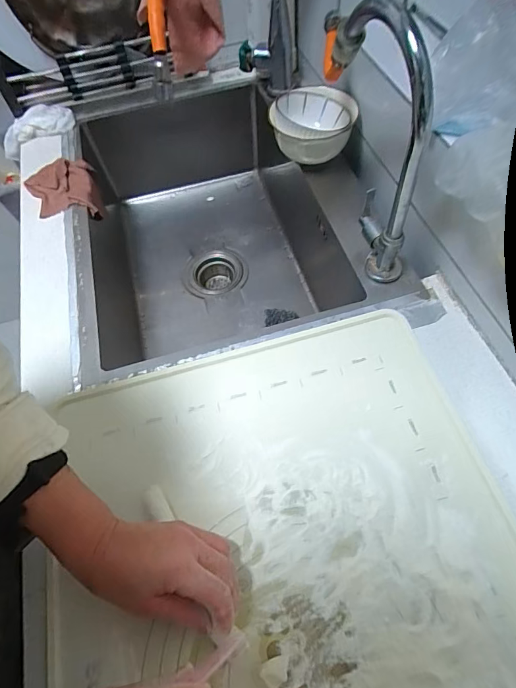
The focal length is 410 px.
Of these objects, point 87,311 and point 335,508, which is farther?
point 87,311

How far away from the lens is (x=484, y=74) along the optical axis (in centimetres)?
40.5

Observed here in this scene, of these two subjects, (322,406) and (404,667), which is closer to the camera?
(404,667)

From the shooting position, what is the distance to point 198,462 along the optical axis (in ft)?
1.45

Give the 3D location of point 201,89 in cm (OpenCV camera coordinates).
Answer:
(-11.1, -50.6, 80.3)

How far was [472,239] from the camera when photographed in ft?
1.42

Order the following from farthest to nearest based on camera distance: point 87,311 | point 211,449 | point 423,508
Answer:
1. point 87,311
2. point 211,449
3. point 423,508

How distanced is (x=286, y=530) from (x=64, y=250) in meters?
0.50

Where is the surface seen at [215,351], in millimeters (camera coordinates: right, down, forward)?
(-53, 9, 504)

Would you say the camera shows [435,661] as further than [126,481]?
No

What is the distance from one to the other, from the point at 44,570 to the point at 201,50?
2.087ft

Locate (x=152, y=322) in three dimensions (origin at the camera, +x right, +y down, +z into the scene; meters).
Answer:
(-0.206, -0.042, 0.794)

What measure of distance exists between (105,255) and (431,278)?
67.3cm

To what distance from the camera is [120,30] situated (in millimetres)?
691

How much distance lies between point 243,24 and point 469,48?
1.829ft

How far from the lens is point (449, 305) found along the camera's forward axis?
514 mm

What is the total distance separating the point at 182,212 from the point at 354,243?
0.44m

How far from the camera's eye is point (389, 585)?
1.230 ft

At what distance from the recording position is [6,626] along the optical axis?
34.6 cm

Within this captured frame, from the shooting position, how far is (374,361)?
48.6cm

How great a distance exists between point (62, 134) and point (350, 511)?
2.614 ft

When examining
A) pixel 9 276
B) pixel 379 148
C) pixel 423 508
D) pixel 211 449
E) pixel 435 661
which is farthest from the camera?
pixel 9 276

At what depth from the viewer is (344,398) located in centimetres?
46.9
